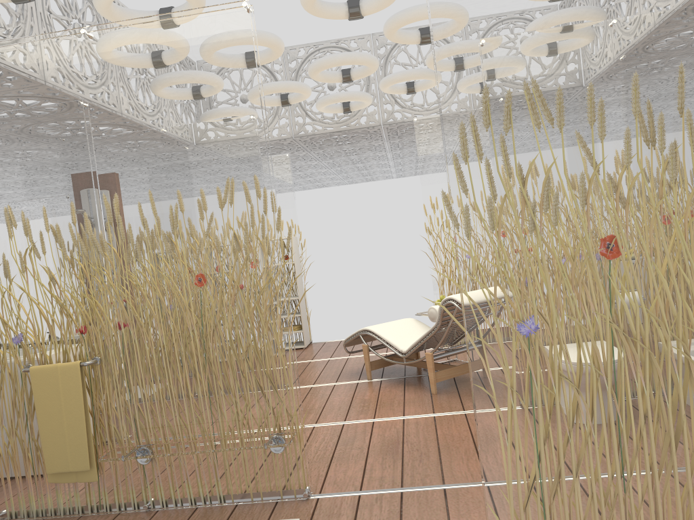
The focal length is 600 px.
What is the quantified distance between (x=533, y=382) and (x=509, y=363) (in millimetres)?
90

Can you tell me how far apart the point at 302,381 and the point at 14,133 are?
11.7 ft

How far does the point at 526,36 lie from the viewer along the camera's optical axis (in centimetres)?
173

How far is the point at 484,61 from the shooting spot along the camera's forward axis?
1.75 meters

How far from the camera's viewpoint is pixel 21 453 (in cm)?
330

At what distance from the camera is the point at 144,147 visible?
124 inches

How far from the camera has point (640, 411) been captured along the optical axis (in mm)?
1742

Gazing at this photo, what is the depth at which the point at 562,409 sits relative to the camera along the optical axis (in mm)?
1765

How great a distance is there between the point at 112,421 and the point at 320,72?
4.11m

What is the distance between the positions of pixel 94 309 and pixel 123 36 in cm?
145

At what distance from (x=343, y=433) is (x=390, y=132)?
17.5ft

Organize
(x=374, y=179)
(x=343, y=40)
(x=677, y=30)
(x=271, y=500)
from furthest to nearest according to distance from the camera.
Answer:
(x=374, y=179) → (x=343, y=40) → (x=271, y=500) → (x=677, y=30)

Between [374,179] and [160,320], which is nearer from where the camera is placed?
[160,320]

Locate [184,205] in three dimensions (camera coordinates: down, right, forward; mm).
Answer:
(-285, -849, 3145)

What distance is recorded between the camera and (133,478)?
10.6 feet

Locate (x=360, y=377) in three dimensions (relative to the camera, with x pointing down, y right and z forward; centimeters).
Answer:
(116, 13, 591)

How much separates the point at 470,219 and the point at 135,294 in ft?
6.83

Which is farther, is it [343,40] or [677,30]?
[343,40]

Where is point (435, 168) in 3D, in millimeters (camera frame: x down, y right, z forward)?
(-1024, 986, 6699)

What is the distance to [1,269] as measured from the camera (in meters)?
3.27

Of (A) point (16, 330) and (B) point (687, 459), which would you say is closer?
(B) point (687, 459)

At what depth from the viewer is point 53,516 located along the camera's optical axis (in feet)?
10.8

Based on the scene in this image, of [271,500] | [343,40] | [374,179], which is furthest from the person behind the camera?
[374,179]
